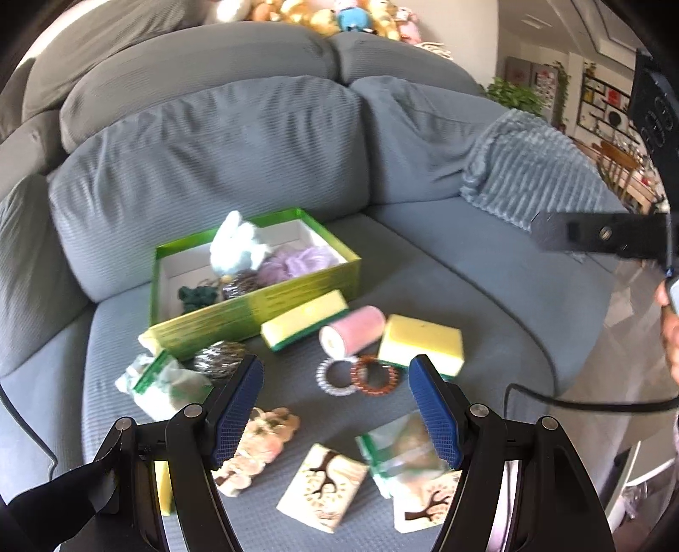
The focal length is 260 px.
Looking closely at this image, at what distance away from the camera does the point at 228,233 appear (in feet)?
1.238

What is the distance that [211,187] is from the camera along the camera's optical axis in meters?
0.376

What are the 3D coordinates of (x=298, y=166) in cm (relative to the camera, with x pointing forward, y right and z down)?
(43.4, -7.2, -21.9)

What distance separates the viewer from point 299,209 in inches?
18.52

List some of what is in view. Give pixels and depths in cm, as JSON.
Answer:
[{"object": "sofa", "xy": [238, 140], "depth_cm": 37.5}]

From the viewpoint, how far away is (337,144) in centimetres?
45.6

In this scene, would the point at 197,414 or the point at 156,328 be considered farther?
the point at 156,328

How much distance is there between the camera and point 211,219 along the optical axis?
0.395 meters

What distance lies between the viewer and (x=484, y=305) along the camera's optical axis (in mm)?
375

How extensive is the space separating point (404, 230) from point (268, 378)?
1.396 feet

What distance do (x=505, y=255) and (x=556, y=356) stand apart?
0.874 feet

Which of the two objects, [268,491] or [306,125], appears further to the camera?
[306,125]

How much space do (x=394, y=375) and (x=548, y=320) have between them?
1.032 feet

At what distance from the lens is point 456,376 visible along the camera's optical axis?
0.912 feet

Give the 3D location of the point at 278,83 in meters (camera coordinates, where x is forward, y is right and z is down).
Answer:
(0.382, -0.115, -0.393)

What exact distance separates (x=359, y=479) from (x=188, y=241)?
0.422 metres

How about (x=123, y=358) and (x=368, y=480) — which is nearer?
(x=368, y=480)

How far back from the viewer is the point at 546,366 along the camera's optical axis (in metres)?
0.276
